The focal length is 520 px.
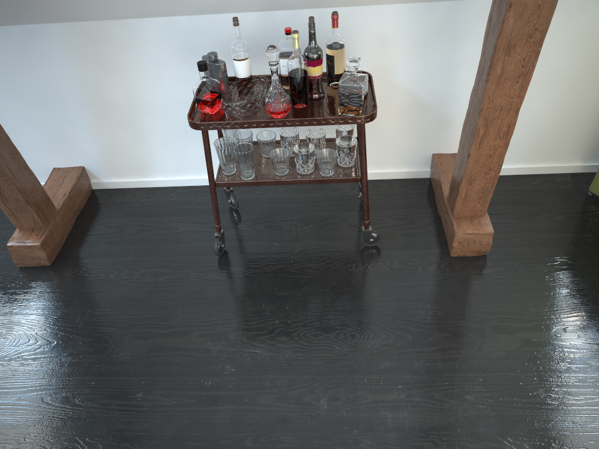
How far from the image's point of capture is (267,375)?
6.63ft

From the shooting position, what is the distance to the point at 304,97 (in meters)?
2.09

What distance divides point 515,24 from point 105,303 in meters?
1.98

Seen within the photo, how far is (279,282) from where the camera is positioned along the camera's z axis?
238 centimetres

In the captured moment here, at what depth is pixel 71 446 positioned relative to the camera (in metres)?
1.86

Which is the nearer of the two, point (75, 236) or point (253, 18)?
point (253, 18)

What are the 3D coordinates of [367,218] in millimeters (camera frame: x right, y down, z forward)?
(310, -25, 2380)

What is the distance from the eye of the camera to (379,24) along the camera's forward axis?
7.64 feet

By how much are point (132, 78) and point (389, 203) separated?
4.73ft

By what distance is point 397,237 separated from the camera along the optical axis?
254 centimetres

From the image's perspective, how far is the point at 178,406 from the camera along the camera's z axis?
6.39 feet

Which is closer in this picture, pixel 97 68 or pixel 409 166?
pixel 97 68

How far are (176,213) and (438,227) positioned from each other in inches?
54.0

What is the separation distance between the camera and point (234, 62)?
7.05 feet

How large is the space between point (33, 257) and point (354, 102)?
1.70 m

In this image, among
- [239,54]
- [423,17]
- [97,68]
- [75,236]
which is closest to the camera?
[239,54]

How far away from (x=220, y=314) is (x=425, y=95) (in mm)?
1440

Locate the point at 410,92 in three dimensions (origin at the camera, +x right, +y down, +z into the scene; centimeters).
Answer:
(55, -65, 255)

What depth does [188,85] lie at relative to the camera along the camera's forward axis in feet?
8.37

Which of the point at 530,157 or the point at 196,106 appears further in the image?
the point at 530,157

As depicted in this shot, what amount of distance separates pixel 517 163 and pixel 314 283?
134 centimetres

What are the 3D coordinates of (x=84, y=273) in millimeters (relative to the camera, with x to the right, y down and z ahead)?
(-1035, 238, 2497)

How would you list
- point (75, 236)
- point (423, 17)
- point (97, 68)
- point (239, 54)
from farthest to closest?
point (75, 236) → point (97, 68) → point (423, 17) → point (239, 54)
